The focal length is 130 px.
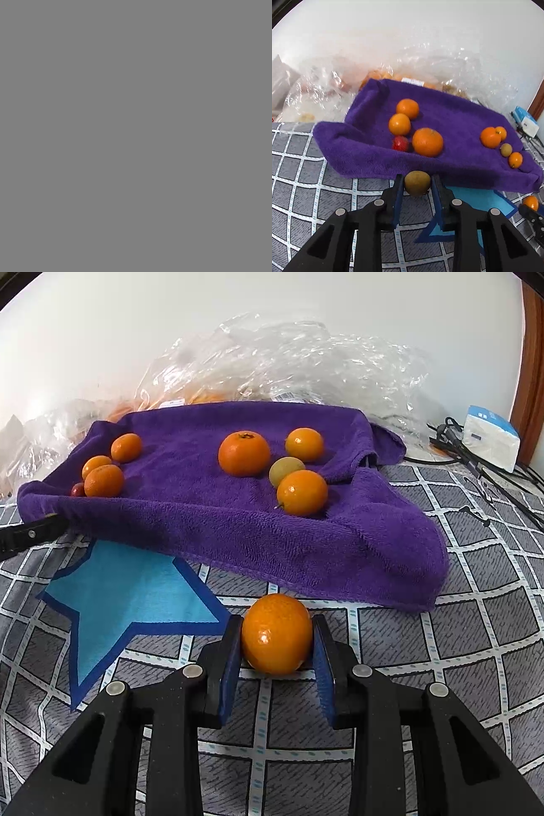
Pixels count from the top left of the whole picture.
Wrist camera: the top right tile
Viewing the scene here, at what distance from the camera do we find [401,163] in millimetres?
125

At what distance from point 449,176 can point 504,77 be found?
0.496 meters

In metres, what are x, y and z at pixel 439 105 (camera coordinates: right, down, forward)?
(0.072, -0.070, 0.282)

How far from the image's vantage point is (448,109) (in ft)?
0.931

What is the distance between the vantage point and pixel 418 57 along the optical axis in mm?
307

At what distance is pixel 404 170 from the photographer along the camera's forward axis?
0.129 m

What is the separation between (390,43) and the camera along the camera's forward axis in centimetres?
31.5

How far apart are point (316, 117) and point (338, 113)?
0.046 metres

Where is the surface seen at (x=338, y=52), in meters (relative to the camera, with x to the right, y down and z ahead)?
(-0.231, -0.278, 0.311)

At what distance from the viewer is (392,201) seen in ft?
0.255

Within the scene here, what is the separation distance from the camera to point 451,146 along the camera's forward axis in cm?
19.5

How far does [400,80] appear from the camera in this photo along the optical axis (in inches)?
11.79

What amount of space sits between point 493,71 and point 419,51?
0.289 meters

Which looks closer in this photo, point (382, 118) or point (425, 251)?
point (425, 251)

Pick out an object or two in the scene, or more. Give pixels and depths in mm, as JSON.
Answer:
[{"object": "brownish-green fruit", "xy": [417, 183], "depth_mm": 107}, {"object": "purple towel", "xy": [461, 125], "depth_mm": 247}]

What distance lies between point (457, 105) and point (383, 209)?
27.7 centimetres

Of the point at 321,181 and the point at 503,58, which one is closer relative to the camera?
the point at 321,181

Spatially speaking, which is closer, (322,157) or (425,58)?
(322,157)
